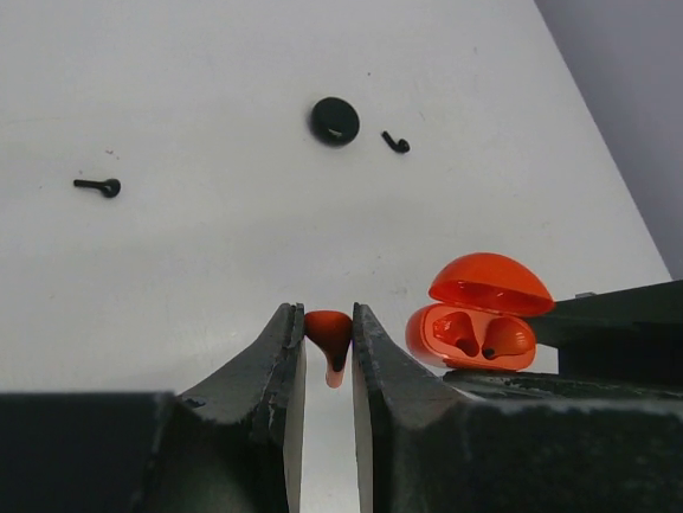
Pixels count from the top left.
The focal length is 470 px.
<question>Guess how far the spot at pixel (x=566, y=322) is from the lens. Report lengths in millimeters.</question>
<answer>184mm</answer>
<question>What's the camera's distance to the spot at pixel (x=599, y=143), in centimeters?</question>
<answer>63.4cm</answer>
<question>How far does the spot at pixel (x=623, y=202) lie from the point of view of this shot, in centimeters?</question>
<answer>61.4cm</answer>
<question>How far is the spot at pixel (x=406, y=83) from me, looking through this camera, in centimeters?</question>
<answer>52.1cm</answer>
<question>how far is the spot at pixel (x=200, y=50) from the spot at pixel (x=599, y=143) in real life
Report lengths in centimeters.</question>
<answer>52.5cm</answer>
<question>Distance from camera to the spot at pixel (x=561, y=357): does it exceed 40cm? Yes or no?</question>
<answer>no</answer>
